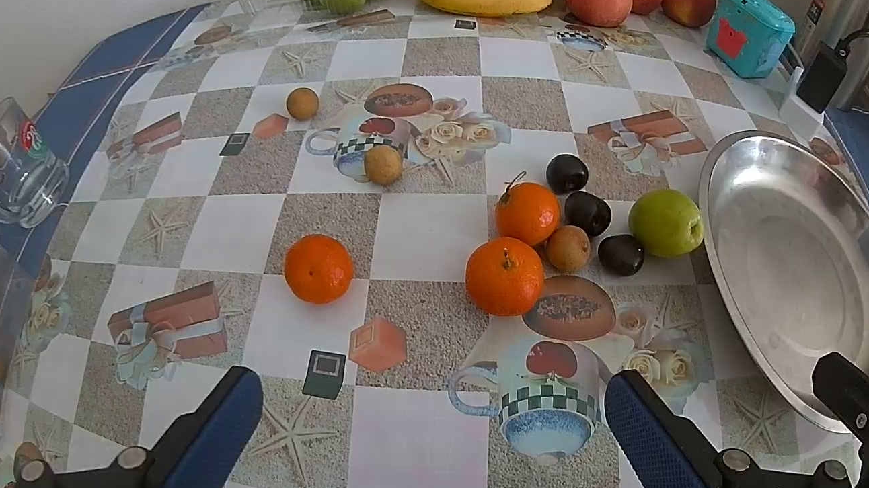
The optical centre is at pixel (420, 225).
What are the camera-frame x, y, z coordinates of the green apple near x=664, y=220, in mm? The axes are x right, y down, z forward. 125, -15, 195
